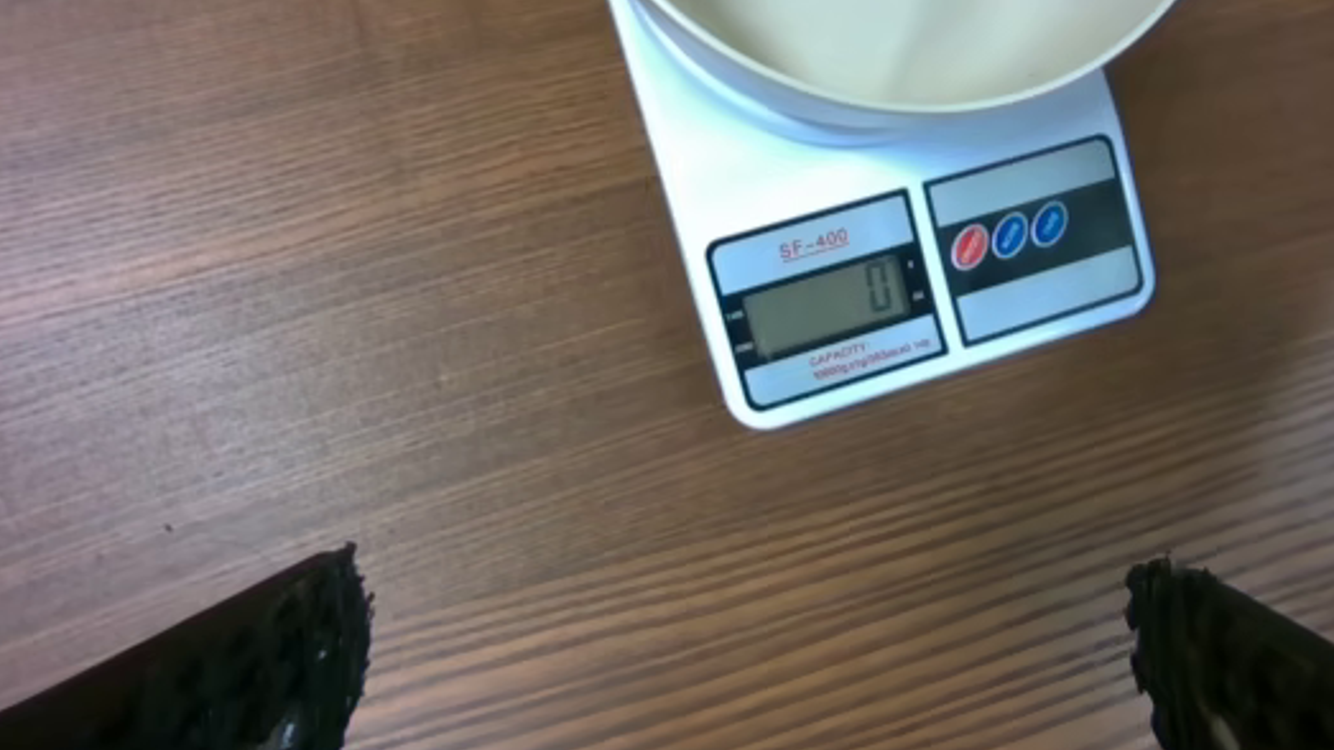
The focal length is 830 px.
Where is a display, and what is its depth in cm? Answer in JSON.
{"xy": [832, 304], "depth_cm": 26.2}
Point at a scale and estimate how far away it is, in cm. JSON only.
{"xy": [916, 253], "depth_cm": 26.6}
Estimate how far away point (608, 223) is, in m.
0.275
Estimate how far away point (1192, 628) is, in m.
0.088
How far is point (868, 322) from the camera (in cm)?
26.5
